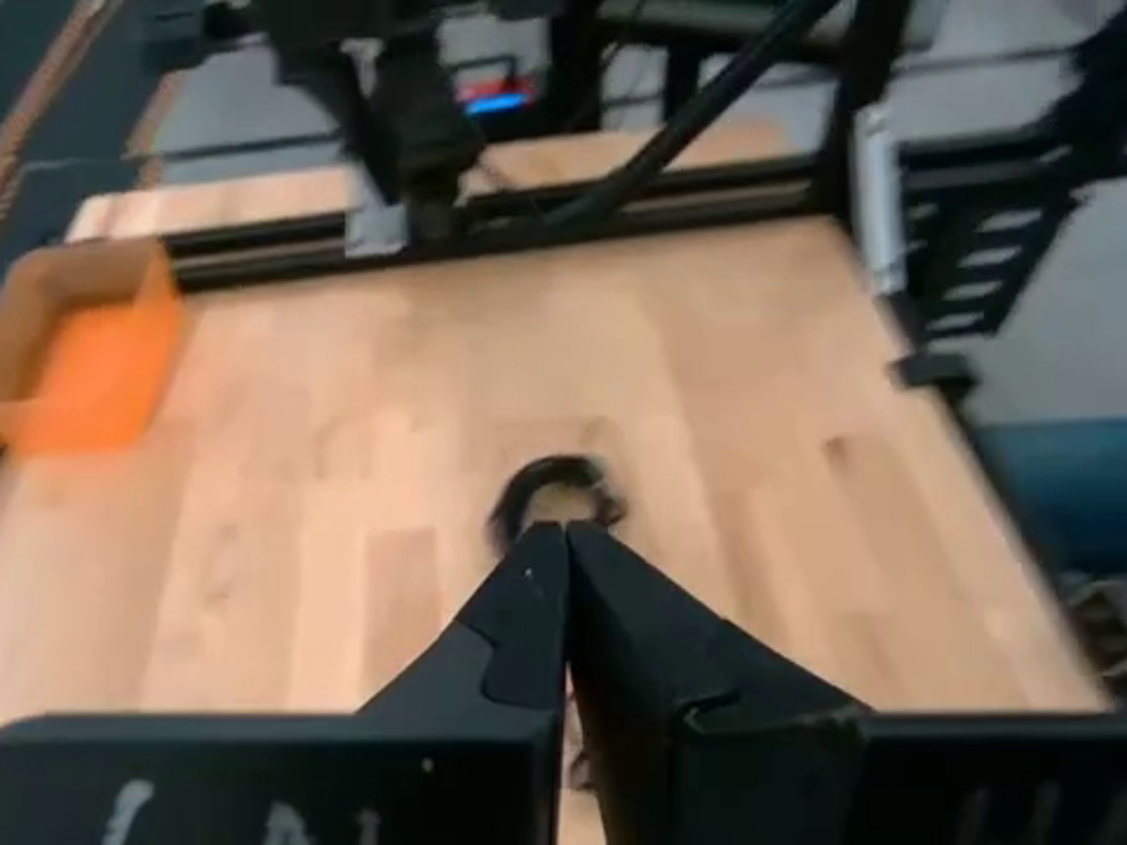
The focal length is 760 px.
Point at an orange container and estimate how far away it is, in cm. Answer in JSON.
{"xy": [64, 372], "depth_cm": 64.9}
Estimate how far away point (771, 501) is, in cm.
51.8
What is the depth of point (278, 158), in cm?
244.9
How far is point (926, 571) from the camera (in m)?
0.477
